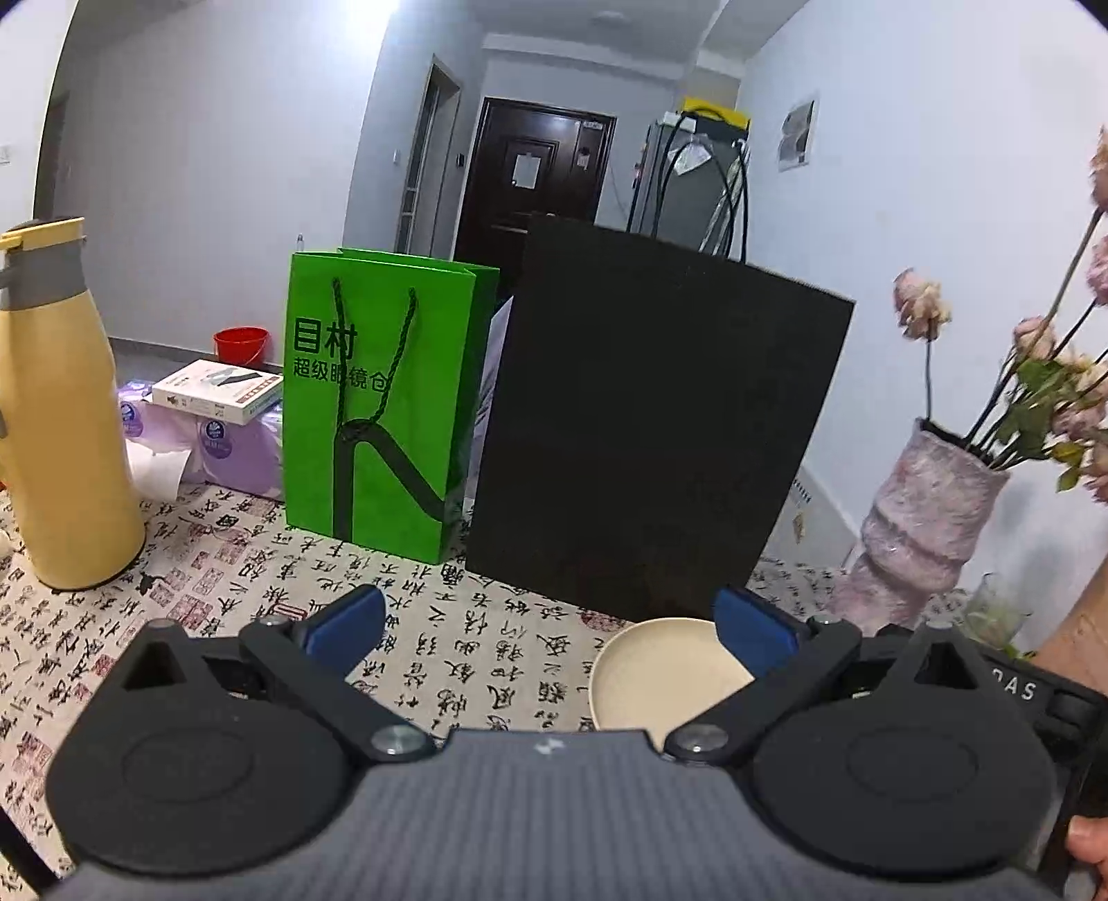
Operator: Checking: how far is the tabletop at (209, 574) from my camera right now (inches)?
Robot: roughly 16.0 inches
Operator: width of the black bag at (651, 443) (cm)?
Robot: roughly 26.0 centimetres
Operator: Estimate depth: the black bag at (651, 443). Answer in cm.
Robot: roughly 41.4 centimetres
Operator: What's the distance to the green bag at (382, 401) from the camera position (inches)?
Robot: roughly 16.4 inches
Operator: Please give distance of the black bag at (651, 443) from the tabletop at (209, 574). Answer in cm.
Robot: roughly 42.5 centimetres
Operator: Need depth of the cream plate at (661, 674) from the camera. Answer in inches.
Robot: roughly 16.8 inches
